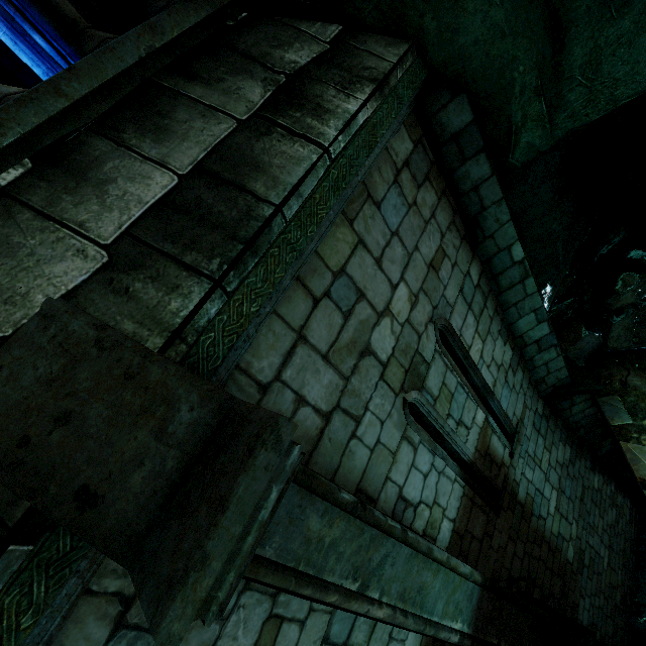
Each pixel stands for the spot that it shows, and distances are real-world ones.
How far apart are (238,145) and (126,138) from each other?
684mm

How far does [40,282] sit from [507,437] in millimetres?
6088

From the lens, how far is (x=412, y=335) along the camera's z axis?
130 inches

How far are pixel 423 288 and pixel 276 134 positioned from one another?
209 cm

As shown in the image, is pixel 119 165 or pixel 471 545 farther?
pixel 471 545

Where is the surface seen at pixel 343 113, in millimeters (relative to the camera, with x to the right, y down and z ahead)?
(153, -1546, 2385)

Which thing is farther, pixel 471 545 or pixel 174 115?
pixel 471 545

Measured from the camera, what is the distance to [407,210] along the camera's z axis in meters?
3.26

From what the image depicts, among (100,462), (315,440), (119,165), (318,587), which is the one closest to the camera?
(100,462)

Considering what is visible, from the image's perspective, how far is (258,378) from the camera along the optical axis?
2.12 m

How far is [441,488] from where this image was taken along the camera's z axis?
12.2ft

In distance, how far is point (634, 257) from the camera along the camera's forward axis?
11211 millimetres

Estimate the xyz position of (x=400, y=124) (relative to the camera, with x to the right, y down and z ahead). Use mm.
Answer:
(738, -1896, 3088)

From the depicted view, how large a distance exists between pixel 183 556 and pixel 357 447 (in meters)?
1.92

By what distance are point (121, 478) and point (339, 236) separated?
2101 mm

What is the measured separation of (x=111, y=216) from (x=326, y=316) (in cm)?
150

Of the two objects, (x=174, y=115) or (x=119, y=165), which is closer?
(x=119, y=165)

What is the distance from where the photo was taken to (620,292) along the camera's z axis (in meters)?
11.3

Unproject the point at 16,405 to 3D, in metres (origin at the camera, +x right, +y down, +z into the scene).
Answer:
(-1.27, 0.34, 1.34)

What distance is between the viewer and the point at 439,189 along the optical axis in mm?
3682

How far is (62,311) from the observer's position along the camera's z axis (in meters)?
1.53

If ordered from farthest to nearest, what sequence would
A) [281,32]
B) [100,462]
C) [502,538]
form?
1. [502,538]
2. [281,32]
3. [100,462]

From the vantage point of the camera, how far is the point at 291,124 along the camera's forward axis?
2.27 meters
